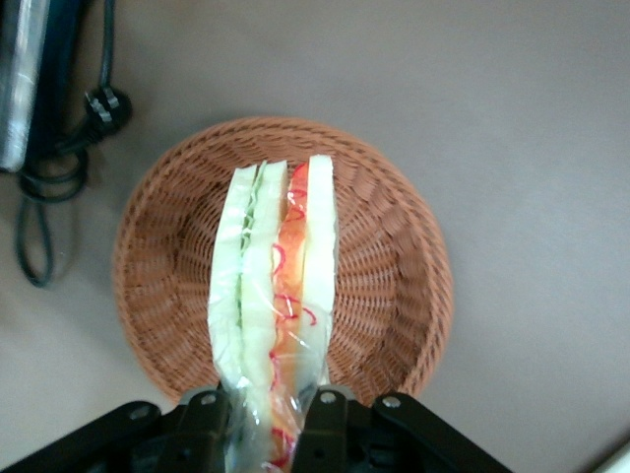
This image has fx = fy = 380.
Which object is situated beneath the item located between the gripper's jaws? A brown woven basket
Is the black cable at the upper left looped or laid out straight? Looped
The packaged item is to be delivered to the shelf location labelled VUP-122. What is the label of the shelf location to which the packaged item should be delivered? VUP-122
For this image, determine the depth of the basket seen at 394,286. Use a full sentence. Judging by eye, the basket seen at 394,286 is 35 cm from the camera.
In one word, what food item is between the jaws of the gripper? Sandwich
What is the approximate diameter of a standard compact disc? 12 centimetres
